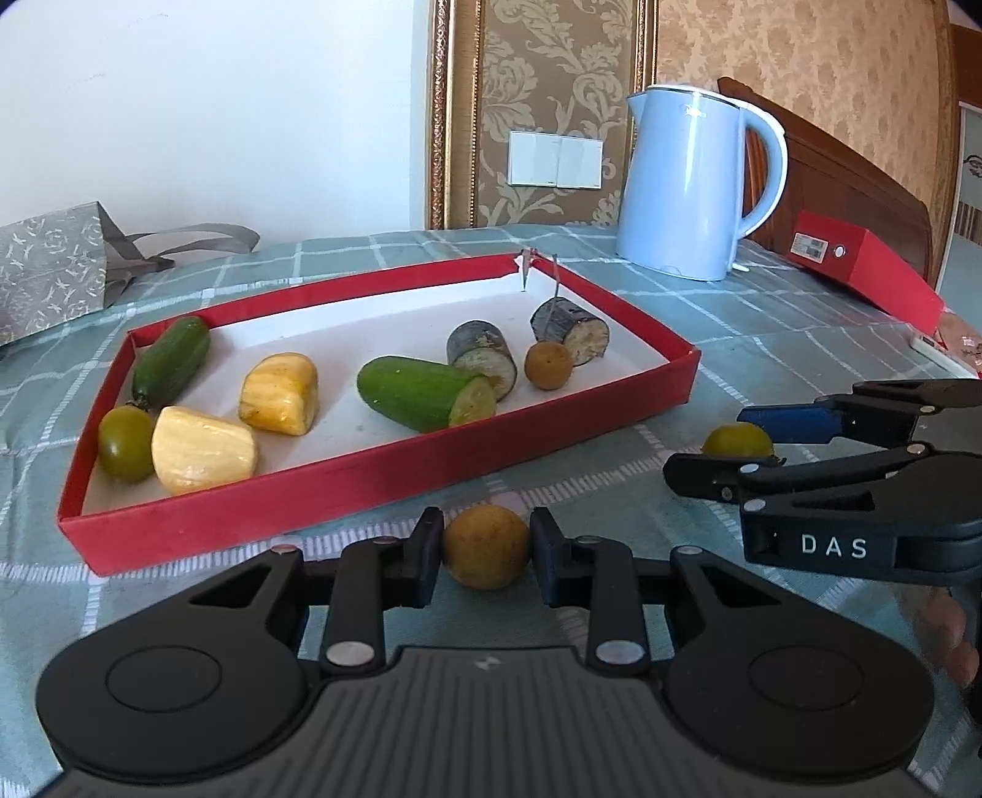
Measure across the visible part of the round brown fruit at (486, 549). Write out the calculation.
True size ~ 2.8 cm
Edges: (482, 502), (491, 590)
Size in pixels = sqrt((491 - 482)**2 + (590 - 502)**2) = 88 px
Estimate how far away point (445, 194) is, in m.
0.63
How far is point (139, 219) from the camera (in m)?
0.54
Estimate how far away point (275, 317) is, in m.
0.29
